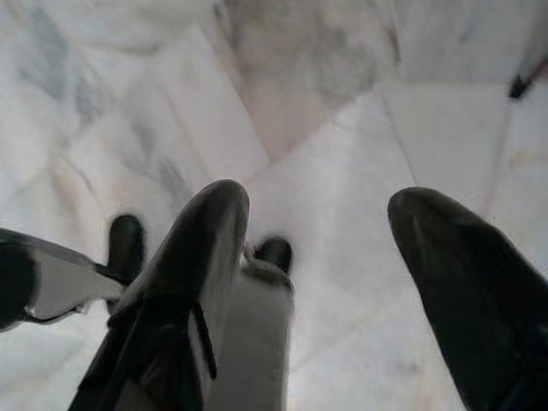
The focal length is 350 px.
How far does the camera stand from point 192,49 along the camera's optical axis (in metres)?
0.640

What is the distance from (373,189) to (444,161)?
13.0 centimetres

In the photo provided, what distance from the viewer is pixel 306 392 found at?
632 mm

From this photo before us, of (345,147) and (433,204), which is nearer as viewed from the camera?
(433,204)

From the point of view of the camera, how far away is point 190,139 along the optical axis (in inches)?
25.24

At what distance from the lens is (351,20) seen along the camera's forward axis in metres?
0.613

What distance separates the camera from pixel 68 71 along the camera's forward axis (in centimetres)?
66.5

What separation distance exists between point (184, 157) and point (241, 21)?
268 millimetres

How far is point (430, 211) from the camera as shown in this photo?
83 millimetres

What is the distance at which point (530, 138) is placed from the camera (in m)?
0.582

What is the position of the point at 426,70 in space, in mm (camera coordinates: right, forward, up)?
(266, 598, 229)

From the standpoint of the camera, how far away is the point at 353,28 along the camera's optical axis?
613 mm

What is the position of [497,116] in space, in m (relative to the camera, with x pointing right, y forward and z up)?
(0.381, 0.586, 0.146)

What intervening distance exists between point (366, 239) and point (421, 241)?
1.789ft

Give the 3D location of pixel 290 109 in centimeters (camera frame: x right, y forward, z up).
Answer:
(3.1, 62.3, 16.8)

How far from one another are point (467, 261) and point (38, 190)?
78.4 centimetres

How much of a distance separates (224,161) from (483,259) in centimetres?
59.0

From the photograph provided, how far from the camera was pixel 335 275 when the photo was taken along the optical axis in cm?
61.8

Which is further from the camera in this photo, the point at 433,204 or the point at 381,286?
the point at 381,286

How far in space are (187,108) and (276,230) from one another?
277 mm
